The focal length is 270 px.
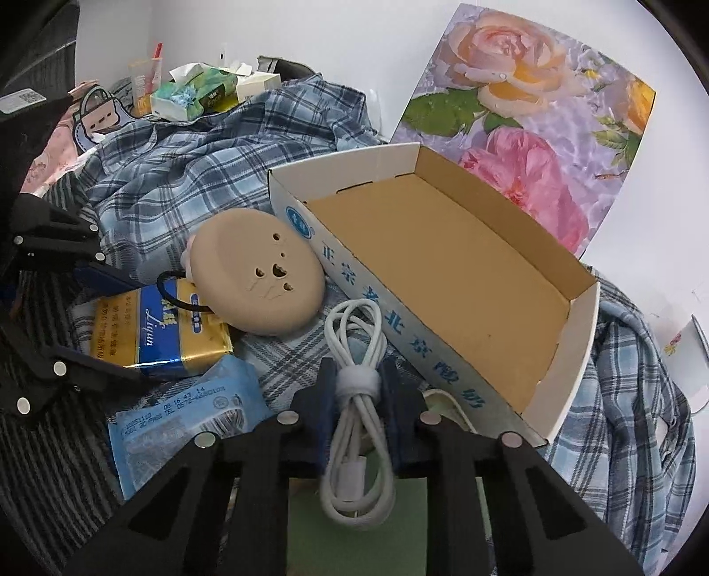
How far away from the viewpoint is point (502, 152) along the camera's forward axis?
25.6 cm

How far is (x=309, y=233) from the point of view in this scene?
6.64 inches

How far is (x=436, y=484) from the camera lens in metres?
0.055

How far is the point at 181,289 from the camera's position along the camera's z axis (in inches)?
5.23

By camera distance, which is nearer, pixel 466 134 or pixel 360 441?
pixel 360 441

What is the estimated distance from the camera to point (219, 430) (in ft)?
0.263

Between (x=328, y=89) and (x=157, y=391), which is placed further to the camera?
(x=328, y=89)

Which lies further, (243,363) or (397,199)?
(397,199)

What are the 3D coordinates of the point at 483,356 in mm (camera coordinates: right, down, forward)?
(85, 39, 160)

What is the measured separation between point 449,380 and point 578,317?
5.84 inches

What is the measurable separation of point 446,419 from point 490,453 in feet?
0.062

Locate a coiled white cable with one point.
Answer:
[356,354]

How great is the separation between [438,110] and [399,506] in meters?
0.405

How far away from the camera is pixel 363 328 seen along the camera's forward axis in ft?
0.488

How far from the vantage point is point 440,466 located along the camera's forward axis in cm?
5.8

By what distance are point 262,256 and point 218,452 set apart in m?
0.107

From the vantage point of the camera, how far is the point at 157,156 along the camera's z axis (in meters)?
0.238

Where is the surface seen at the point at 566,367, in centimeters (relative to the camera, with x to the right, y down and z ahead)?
(14.1, 4.7, 13.5)
